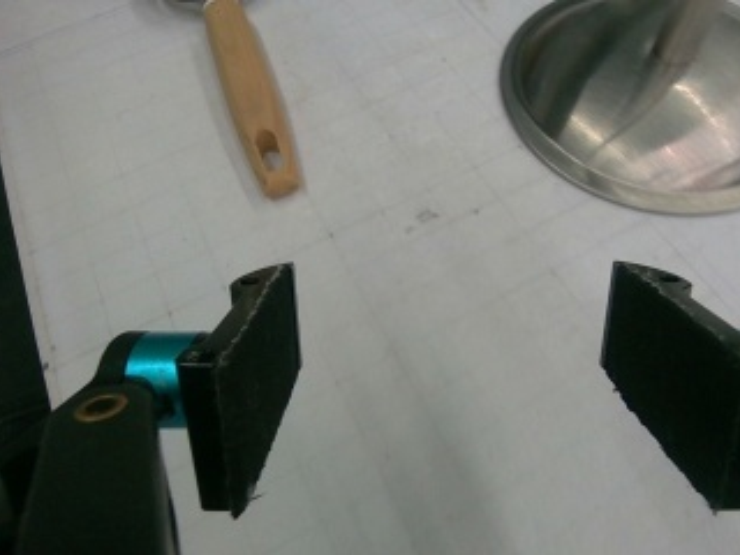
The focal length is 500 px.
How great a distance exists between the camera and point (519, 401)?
0.577ft

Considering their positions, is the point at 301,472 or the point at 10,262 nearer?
the point at 301,472

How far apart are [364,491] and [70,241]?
0.167 meters

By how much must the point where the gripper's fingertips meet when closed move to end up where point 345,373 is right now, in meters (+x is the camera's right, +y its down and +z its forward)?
(-0.024, 0.029, 0.076)

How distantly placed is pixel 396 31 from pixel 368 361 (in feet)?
0.596

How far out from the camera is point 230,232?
221 mm

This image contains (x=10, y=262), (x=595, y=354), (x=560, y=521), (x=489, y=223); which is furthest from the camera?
(x=10, y=262)

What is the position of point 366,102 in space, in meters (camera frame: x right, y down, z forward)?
(-0.001, -0.085, 0.246)

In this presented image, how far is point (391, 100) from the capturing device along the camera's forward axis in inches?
9.66

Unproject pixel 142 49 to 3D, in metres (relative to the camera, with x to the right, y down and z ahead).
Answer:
(-0.124, -0.124, 0.280)

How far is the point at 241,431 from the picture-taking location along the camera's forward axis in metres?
0.079

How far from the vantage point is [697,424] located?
7.8 centimetres

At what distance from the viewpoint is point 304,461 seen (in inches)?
6.91

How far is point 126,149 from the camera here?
24.8 centimetres

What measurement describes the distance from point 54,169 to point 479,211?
0.661 ft

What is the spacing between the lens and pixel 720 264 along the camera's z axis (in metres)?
0.190

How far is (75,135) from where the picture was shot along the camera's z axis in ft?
0.841

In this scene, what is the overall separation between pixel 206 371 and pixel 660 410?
0.078 m

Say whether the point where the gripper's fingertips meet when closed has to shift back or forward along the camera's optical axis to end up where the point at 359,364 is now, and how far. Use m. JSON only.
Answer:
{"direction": "forward", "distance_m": 0.077}

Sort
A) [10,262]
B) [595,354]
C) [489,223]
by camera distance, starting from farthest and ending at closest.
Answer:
1. [10,262]
2. [489,223]
3. [595,354]

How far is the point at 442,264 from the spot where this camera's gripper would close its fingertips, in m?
0.093

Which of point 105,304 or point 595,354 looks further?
point 105,304

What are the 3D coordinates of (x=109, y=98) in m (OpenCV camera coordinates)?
(-0.133, -0.092, 0.265)

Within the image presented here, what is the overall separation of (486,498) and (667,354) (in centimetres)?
9.9

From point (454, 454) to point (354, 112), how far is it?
16.3cm

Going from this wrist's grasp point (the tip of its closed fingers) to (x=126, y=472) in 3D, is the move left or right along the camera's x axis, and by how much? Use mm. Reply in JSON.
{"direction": "left", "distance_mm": 42}

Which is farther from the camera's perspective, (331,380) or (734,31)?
(734,31)
